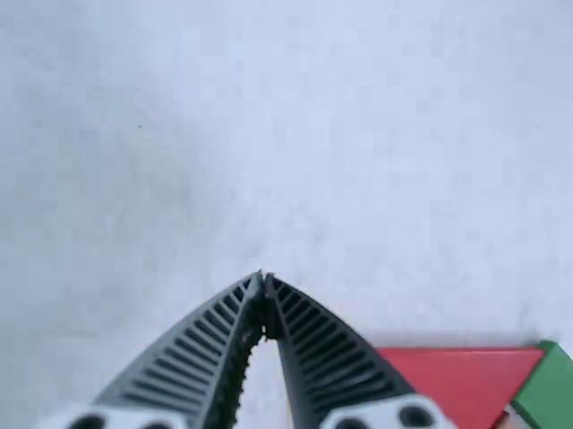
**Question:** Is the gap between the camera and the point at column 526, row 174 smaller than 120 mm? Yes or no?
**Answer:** No.

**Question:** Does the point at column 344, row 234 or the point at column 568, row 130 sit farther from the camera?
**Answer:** The point at column 568, row 130.

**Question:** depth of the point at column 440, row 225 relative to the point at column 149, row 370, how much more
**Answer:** 101 mm.

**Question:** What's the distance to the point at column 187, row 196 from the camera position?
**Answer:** 170 mm.

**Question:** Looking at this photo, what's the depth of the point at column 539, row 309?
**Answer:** 189 mm.

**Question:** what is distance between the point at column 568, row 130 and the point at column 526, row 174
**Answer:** 37 mm.

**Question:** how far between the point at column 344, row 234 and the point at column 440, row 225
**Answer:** 47 mm.

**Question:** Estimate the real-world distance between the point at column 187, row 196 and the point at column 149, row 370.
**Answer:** 94 mm.

